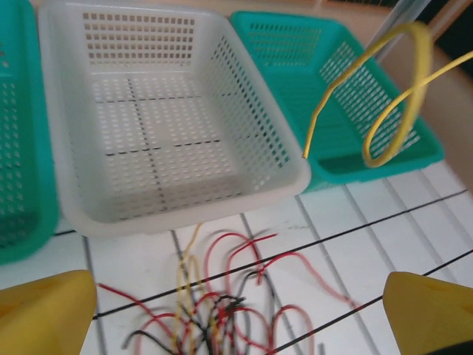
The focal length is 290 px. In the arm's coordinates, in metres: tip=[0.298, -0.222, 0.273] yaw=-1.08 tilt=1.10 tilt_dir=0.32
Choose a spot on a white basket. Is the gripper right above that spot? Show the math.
White basket: at (173, 137)
Spot straight below the gripper: (153, 351)
Error right in the picture ≈ -0.017 m, ignoring height (the point only appears right of the landing spot because of the viewpoint)
Error up in the picture ≈ 0.281 m
Picture right, in the arm's axes = (cos(yaw), sin(yaw)) = (cos(-1.08), sin(-1.08)) = (0.471, -0.882)
Picture up, in the arm's axes = (-sin(yaw), cos(yaw)) = (0.882, 0.471)
Move = error right × picture right + error up × picture up = -0.017 × (0.471, -0.882) + 0.281 × (0.882, 0.471) = (0.240, 0.147) m
Target = tip + move = (0.298, -0.222) + (0.240, 0.147) = (0.538, -0.075) m
Length of the move = √(0.240² + 0.147²) = 0.281 m
Lined up (within 0.02 m)? 0.281 ≥ 0.02, so no
